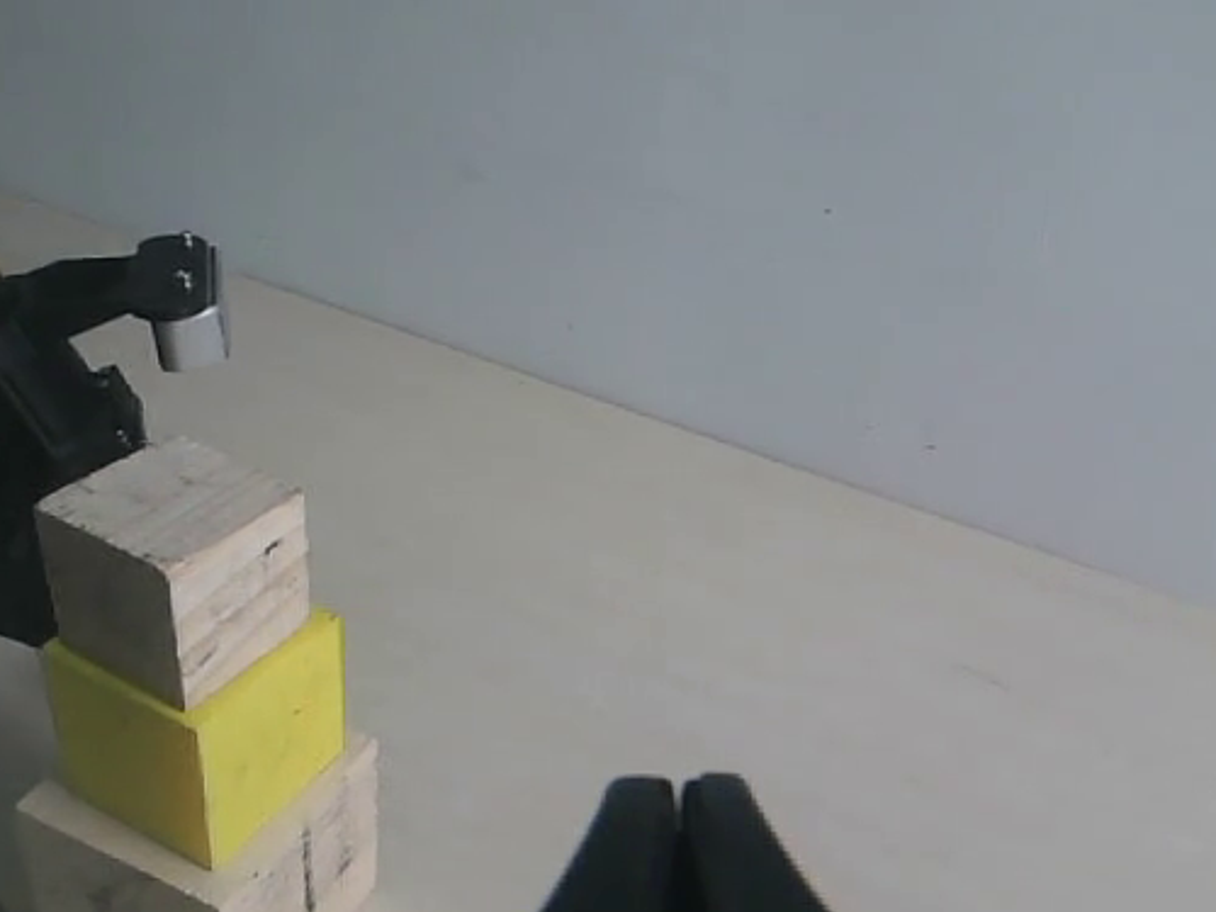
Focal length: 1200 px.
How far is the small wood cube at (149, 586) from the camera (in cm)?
33.7
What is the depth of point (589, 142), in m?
0.712
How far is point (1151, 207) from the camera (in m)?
0.605
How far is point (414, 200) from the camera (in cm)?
78.3
